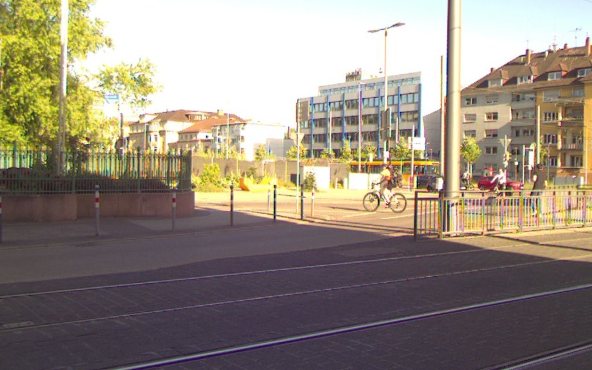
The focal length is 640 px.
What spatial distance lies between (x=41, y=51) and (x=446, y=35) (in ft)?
159

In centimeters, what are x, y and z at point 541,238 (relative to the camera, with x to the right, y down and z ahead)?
(493, 102, 1314)

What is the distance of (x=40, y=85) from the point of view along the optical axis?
54.4 metres

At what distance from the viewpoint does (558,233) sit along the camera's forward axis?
1395 cm

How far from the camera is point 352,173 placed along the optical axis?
58.9 meters

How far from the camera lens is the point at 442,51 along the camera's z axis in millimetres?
13913

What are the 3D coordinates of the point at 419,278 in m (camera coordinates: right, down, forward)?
(1.52, 1.11, 8.01)

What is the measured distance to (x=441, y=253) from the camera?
34.7 ft

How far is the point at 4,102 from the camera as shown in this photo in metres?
52.6

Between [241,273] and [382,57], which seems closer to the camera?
[241,273]

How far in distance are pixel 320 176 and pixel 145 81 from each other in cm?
1876

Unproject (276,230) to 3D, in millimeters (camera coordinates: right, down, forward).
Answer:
(-466, 997, 14519)

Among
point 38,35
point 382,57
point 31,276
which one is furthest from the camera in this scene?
point 38,35

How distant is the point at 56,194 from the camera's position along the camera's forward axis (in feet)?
50.9

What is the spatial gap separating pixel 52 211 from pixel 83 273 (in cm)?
822

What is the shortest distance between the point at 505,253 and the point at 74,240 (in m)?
7.87

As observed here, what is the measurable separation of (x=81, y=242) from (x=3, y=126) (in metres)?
45.9

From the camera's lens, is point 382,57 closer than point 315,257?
No

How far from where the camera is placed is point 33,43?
160ft

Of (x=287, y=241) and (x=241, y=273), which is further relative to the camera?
(x=287, y=241)

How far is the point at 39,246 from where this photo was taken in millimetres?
11066

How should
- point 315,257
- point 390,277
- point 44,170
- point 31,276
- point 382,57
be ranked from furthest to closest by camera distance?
point 382,57, point 44,170, point 315,257, point 390,277, point 31,276

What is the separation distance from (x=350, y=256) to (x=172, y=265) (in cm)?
281
